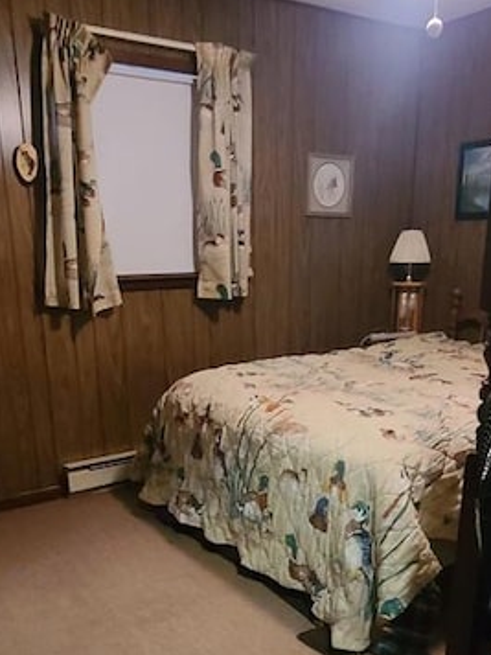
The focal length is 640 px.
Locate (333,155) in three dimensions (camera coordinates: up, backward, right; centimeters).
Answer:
(103, -425, 56)

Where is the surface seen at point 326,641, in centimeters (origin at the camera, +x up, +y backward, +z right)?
(-106, -201, 27)

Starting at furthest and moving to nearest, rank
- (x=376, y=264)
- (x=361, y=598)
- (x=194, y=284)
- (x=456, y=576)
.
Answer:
(x=376, y=264)
(x=194, y=284)
(x=361, y=598)
(x=456, y=576)

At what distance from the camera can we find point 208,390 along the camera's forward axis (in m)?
2.81

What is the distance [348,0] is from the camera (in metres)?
3.97

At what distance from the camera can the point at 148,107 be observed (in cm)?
351

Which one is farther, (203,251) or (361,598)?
(203,251)

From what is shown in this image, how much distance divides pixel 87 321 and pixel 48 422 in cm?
56

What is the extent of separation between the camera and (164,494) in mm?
3000

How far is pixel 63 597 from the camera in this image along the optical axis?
2.32 meters

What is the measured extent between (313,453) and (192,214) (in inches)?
76.2

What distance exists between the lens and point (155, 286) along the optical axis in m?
3.62

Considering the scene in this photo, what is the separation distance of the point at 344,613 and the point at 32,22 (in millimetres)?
2883

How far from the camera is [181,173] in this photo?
3629mm

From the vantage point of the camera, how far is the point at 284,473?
87.9 inches

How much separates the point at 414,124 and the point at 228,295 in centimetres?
187

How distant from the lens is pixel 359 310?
448cm

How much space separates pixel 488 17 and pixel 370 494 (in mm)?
3368

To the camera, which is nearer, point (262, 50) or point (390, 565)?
point (390, 565)

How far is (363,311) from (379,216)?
0.64 m

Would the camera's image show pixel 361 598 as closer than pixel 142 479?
Yes

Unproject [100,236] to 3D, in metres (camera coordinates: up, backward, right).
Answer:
(0.42, -3.30, -0.72)

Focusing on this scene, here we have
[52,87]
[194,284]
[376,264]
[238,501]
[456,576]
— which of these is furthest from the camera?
[376,264]
